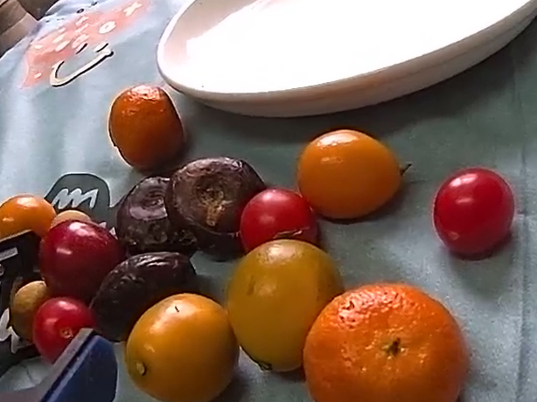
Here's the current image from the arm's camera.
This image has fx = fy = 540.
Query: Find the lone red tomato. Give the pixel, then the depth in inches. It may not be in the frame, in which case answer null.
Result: x=475, y=212, 7 in
